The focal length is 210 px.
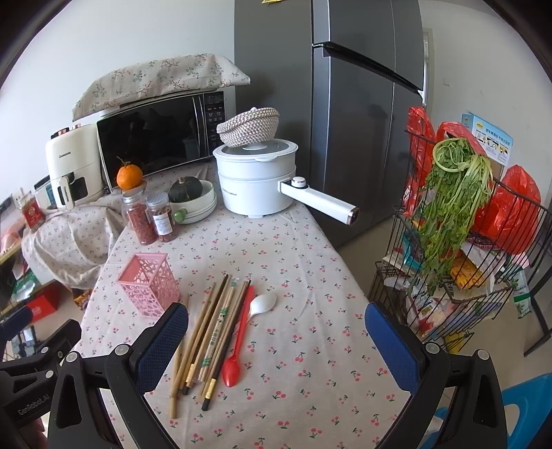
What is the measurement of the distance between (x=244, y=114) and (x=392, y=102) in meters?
0.652

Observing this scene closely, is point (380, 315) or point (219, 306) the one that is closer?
point (380, 315)

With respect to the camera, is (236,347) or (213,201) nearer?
(236,347)

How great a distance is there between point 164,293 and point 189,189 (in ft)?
1.080

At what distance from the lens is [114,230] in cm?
58.6

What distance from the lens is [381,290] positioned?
53.6 cm

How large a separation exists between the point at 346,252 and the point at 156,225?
759mm

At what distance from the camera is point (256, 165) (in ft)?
1.569

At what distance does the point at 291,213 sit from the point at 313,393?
47.3 cm

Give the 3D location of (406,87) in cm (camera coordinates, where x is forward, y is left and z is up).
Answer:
(65.5, -60.6, 72.8)

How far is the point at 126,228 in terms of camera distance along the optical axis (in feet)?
1.856

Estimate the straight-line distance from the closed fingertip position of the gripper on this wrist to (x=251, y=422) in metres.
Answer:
0.208

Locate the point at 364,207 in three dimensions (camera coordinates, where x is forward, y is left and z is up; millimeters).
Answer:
(883, -385, 160)

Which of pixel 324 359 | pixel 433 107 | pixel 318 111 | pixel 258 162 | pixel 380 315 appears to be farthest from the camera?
pixel 433 107

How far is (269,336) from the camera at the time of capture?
0.313 metres

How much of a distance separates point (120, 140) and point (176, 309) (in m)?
0.679

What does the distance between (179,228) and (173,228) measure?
46 millimetres

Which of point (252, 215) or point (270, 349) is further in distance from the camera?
point (252, 215)

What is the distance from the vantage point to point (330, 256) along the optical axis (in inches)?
18.11

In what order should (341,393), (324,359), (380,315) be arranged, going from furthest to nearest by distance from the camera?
(324,359) → (341,393) → (380,315)

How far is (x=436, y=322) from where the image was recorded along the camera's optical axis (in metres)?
0.303

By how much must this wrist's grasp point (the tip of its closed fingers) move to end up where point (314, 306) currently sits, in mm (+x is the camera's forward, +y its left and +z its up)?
(228, -64, -74)

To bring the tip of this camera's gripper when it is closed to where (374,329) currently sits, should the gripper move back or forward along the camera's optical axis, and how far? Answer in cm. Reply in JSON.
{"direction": "back", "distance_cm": 3.7}

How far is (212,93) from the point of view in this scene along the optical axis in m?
0.564

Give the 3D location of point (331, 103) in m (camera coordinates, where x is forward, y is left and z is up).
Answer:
(0.495, -0.151, 0.396)

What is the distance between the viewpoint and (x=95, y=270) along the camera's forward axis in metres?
0.579

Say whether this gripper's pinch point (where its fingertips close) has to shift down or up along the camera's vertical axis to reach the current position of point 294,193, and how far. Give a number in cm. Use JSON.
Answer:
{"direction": "up", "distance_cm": 15.4}
